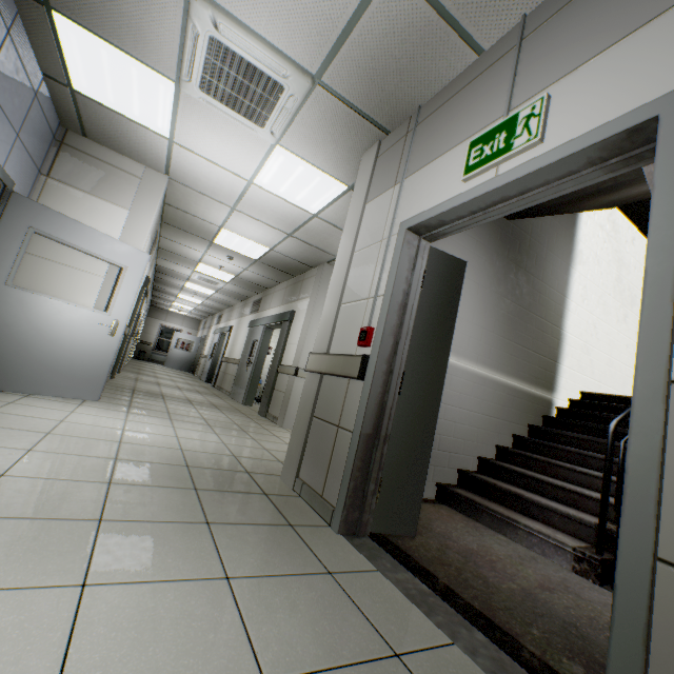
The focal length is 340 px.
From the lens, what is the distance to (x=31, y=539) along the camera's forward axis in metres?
1.33

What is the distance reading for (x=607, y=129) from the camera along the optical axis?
4.54ft

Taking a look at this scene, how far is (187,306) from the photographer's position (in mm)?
17234

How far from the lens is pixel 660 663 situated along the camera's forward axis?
88cm

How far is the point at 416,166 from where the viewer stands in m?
2.60

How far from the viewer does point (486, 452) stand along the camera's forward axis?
4039 mm

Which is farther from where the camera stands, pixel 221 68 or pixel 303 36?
pixel 221 68

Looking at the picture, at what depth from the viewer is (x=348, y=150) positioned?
3502 millimetres

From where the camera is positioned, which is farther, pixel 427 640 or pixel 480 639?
pixel 480 639

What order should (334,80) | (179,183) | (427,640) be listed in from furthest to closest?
(179,183) → (334,80) → (427,640)

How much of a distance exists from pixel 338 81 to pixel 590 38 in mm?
1789

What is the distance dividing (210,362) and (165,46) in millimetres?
12483

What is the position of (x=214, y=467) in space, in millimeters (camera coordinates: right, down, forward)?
(-1036, 1098, 2846)

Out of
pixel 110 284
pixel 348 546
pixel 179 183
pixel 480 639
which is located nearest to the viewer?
pixel 480 639

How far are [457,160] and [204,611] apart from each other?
265 cm

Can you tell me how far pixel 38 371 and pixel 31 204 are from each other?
5.91 ft

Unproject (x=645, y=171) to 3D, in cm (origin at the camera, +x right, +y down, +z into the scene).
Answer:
(259, -139, 283)

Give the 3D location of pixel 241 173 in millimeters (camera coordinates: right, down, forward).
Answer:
(-1238, -2128, 4379)

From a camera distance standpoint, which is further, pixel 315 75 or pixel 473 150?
pixel 315 75

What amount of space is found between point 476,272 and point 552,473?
2.34 meters

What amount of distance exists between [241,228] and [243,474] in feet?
15.0

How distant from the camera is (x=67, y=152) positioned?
4367 mm

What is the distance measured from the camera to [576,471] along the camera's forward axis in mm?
3350
